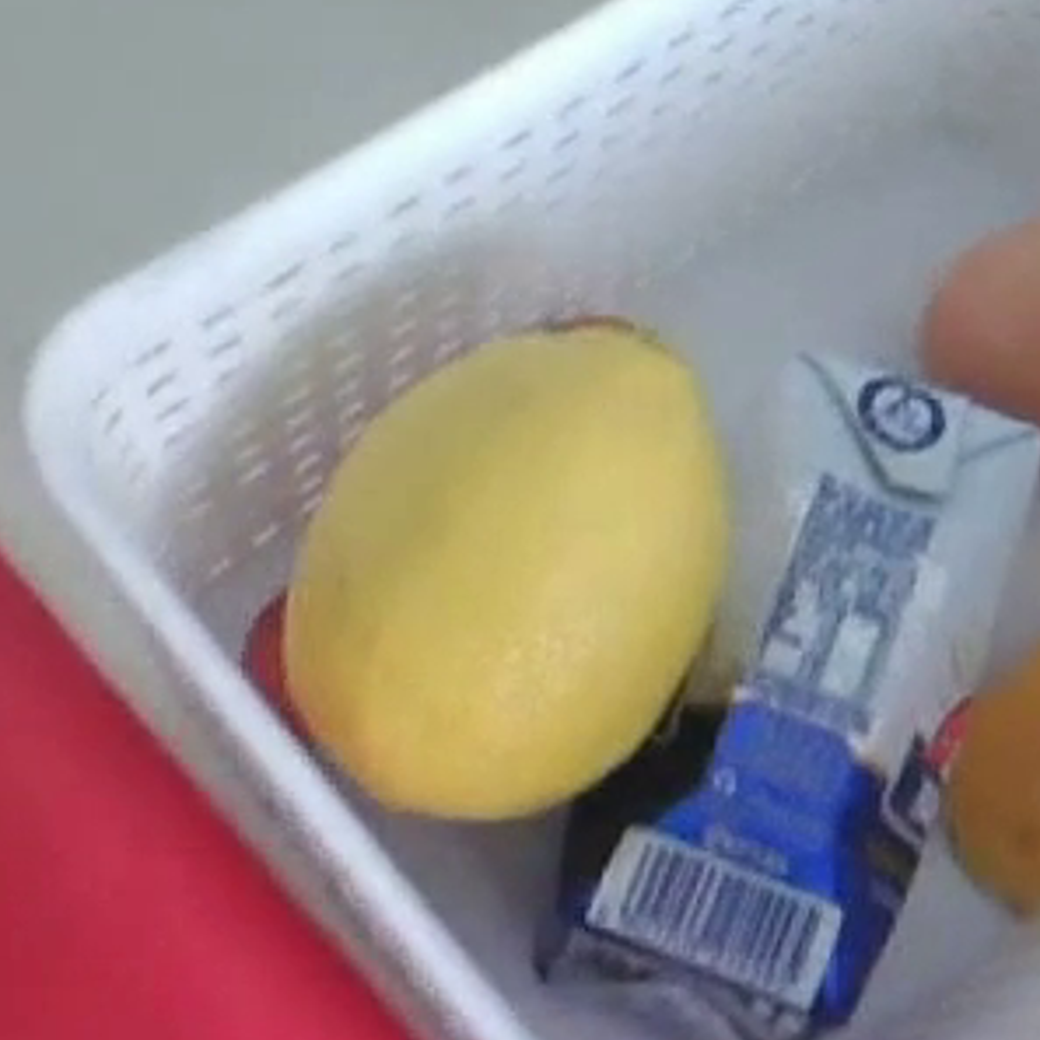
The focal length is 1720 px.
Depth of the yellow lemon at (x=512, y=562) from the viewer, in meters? 0.216
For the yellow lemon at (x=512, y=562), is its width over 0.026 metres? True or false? True
